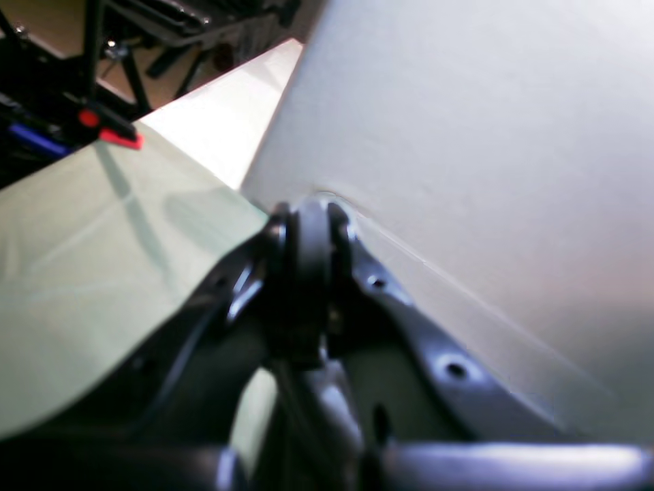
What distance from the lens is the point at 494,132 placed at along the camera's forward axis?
42.9cm

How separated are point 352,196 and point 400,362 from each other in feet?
1.524

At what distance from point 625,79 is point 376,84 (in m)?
0.238

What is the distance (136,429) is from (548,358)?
2.084 feet

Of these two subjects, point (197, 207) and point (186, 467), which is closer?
point (186, 467)

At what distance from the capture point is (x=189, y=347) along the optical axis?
64 millimetres

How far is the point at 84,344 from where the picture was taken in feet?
1.119

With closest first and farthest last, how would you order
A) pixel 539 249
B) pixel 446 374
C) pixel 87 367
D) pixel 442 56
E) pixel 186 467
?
pixel 186 467, pixel 446 374, pixel 87 367, pixel 442 56, pixel 539 249

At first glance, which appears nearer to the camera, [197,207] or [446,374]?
[446,374]

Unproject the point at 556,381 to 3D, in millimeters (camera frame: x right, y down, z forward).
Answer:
(343, 205, 578)

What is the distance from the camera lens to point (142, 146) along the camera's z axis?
0.573 m

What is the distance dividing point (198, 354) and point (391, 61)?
429 mm

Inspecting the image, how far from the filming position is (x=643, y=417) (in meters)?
0.565

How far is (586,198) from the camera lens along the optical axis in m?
0.436

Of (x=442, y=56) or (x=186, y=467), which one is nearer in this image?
(x=186, y=467)

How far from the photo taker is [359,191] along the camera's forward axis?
20.37 inches

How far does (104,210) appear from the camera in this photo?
0.451 m

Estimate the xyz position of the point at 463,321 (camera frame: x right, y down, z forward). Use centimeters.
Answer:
(20.4, 11.5, 57.3)

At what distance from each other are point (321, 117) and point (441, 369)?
0.453m

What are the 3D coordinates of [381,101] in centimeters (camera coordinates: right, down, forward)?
(6.3, -17.0, 44.4)

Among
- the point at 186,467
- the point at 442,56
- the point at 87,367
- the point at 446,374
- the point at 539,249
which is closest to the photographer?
the point at 186,467

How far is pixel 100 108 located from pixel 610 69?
2.071ft

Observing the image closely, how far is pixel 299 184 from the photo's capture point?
0.540 m
